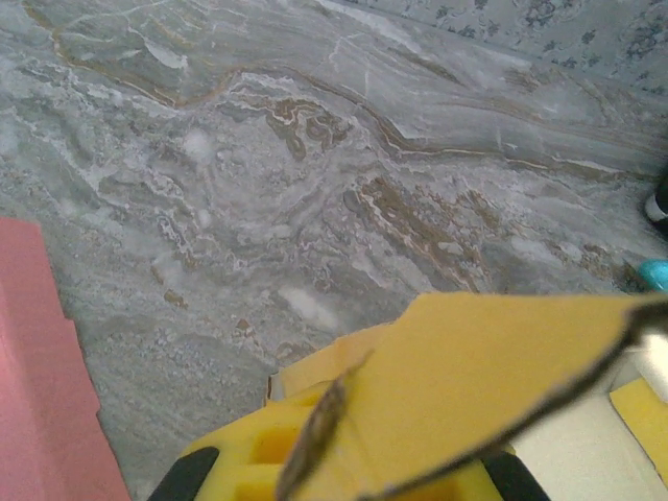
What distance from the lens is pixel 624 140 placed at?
35.2 centimetres

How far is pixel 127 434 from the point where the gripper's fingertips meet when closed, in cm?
11.7

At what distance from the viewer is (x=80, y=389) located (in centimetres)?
15.7

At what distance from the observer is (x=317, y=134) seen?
0.258 metres

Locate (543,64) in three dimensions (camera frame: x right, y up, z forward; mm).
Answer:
(186, 170, 369)

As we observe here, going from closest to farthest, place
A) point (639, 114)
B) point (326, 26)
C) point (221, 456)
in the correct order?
point (221, 456) < point (326, 26) < point (639, 114)

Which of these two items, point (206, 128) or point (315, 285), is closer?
point (315, 285)

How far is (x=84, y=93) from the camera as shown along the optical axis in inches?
8.80

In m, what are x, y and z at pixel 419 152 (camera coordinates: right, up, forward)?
(0.054, 0.066, 0.275)

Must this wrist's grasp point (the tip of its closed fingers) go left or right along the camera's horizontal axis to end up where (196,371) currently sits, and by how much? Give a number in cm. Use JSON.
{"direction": "left", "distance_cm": 6.4}

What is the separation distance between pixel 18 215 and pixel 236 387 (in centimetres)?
12.8

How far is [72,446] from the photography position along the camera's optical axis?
141mm

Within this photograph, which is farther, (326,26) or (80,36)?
(326,26)

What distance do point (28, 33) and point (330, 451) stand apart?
288mm

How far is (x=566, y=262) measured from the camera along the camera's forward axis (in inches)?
10.61

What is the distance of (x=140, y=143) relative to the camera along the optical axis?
22.0 centimetres

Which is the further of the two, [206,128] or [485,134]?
[485,134]

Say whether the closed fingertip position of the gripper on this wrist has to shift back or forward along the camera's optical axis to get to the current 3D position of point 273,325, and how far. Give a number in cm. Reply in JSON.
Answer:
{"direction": "forward", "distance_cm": 10.5}

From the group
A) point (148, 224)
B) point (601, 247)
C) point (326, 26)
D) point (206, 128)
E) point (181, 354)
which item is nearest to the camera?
point (181, 354)

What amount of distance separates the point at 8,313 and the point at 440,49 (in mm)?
334

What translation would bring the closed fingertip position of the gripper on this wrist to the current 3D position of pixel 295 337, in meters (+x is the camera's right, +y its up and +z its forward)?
(-0.022, -0.007, 0.105)

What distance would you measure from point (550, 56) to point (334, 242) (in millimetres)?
306

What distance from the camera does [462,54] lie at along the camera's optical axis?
1.115 feet

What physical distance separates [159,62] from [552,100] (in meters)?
0.310

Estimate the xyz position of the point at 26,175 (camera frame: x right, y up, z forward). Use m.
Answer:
(-0.151, 0.036, 0.195)

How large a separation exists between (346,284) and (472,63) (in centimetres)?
23.7

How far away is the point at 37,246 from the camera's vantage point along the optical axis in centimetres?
16.7
